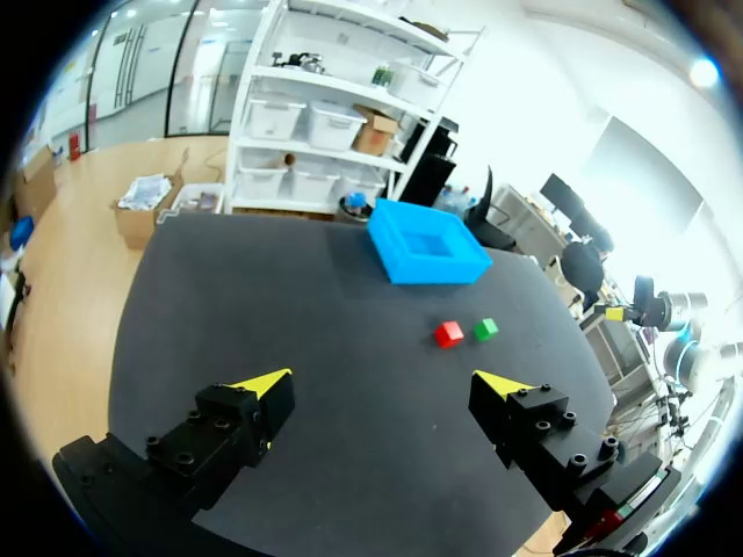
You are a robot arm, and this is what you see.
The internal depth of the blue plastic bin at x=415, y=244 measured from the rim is 3 in.
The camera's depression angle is 42°.
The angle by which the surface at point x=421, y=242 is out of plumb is 86°.
